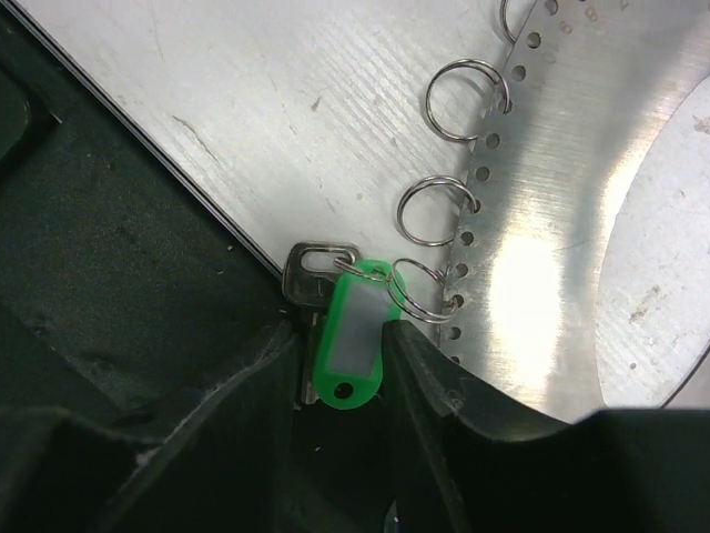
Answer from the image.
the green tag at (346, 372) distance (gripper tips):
1.5 centimetres
